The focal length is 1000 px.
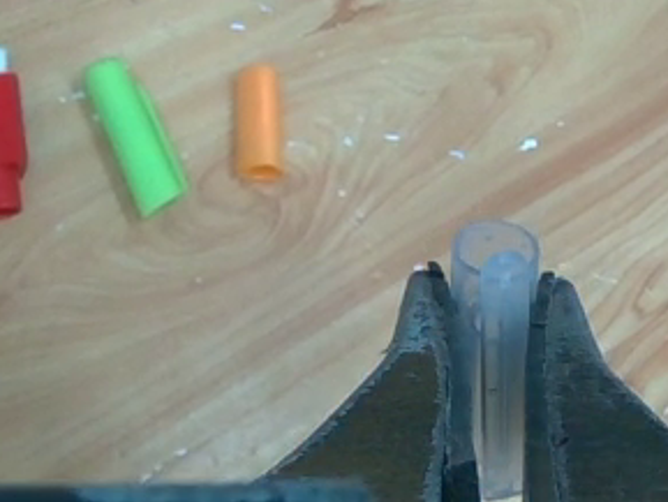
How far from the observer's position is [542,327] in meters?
0.118

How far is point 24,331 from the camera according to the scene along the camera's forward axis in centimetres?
25.2

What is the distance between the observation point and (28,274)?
25.6 centimetres

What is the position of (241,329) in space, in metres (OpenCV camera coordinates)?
(-0.022, 0.020, 0.268)

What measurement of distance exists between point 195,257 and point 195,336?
0.068 ft

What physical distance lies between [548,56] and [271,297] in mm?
128

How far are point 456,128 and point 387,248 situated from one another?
1.86 inches

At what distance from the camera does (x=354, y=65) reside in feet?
0.987

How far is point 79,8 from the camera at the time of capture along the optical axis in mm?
279

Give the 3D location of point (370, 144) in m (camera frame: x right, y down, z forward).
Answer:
(0.012, -0.031, 0.295)

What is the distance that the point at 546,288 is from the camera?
0.133m

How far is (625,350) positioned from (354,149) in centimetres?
10.4

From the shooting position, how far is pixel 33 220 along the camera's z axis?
0.852ft

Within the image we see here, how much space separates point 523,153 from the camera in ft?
1.023

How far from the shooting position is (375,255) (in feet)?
0.936

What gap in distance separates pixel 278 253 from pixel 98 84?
6.3cm

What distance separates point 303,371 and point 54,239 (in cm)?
7.0

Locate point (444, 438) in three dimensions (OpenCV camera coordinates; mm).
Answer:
(10, 17, 90)
